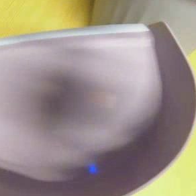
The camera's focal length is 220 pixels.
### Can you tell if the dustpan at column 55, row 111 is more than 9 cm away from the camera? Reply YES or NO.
YES

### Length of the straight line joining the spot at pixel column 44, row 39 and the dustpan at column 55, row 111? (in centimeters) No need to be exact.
About 7 cm apart.

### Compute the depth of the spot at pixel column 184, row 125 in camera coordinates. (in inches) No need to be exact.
The spot at pixel column 184, row 125 sits about 6 in away.

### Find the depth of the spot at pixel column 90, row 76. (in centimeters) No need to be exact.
Close to 18 cm.

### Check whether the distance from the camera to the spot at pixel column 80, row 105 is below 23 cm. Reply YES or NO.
YES

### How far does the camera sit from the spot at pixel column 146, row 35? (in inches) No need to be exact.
Around 7 in.

